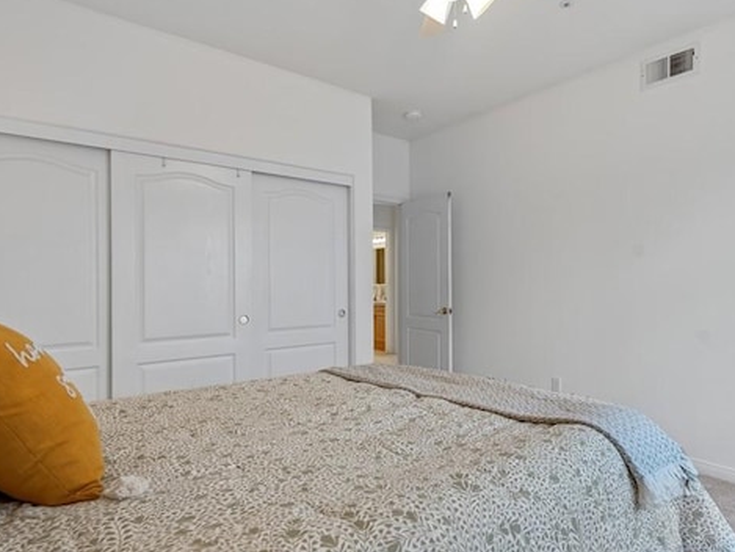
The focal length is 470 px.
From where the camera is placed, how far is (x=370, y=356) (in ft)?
12.7

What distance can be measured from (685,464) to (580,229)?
231 centimetres

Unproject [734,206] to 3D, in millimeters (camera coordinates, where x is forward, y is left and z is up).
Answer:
(2493, -2136, 406)

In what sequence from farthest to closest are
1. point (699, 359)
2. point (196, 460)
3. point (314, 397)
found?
point (699, 359) → point (314, 397) → point (196, 460)

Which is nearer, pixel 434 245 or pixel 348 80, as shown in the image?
pixel 348 80

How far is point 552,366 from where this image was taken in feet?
11.6

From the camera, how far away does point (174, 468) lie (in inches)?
45.0

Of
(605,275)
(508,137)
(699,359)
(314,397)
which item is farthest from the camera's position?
(508,137)

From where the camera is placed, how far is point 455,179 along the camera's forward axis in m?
4.42

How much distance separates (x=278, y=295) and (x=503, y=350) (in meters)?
1.94

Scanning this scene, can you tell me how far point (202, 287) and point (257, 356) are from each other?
0.62 m

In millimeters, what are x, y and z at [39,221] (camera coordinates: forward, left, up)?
(2672, 1713, 287)

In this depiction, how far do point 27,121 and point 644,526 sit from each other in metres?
3.23

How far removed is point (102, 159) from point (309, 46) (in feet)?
4.63

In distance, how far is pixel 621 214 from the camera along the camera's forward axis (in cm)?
308

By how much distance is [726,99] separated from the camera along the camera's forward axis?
253 centimetres

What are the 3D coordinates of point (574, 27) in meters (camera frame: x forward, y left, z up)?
(2.67, -1.25, 1.49)

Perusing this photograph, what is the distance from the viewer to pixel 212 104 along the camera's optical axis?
3147mm

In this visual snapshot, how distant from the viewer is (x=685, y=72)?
272cm

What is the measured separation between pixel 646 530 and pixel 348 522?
916mm

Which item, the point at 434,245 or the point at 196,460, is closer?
the point at 196,460

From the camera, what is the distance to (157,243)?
2.99m

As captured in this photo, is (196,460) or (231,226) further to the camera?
(231,226)
